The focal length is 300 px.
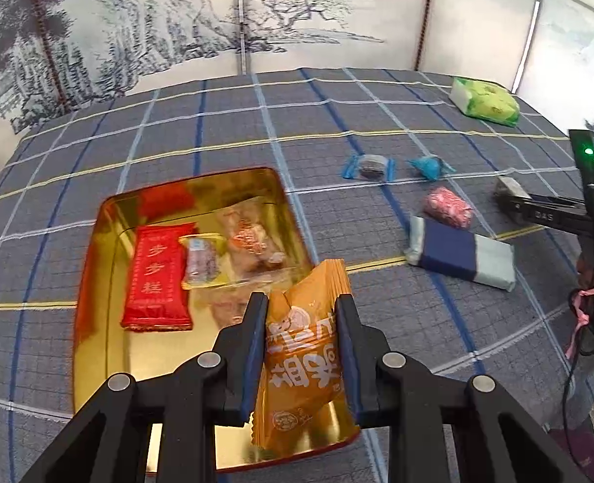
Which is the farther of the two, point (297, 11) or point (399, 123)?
point (297, 11)

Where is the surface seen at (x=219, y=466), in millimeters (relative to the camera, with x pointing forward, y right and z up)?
(159, -53, -152)

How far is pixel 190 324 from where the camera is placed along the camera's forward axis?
225mm

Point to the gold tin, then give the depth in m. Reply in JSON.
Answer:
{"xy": [93, 334], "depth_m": 0.189}

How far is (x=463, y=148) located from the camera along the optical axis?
1.324 feet

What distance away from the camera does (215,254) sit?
0.249 meters

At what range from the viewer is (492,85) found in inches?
18.71

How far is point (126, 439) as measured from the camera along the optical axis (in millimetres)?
50

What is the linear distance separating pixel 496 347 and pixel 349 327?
0.677 ft

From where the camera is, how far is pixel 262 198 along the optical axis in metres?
0.290

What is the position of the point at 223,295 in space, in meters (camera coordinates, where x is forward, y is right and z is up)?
(0.220, -0.055, -0.040)

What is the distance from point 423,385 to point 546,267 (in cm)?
32.3

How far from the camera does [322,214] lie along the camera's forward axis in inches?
12.11

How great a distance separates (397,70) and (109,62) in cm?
71.0

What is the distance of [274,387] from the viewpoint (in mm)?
104

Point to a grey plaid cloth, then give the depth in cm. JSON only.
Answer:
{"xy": [187, 127], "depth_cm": 42.3}

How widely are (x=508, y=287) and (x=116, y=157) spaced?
0.518 meters

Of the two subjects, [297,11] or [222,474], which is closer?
[222,474]
